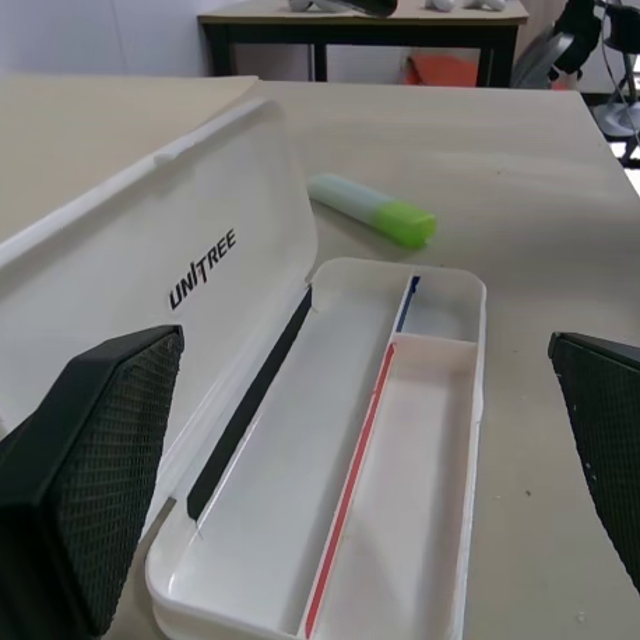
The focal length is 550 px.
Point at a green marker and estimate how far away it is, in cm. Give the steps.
Location: (408, 225)
Edge pixels: (364, 223), (378, 191)
Size in pixels = sqrt((378 - 364)**2 + (223 - 191)**2) = 35 px
Real size ~ 2.3 cm
Distance from the camera = focal length * real size / size in pixels = 550 * 2.3 / 35 = 36.1 cm
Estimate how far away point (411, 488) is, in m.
0.182
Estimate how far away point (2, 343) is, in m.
0.113
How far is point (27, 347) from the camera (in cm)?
11.9
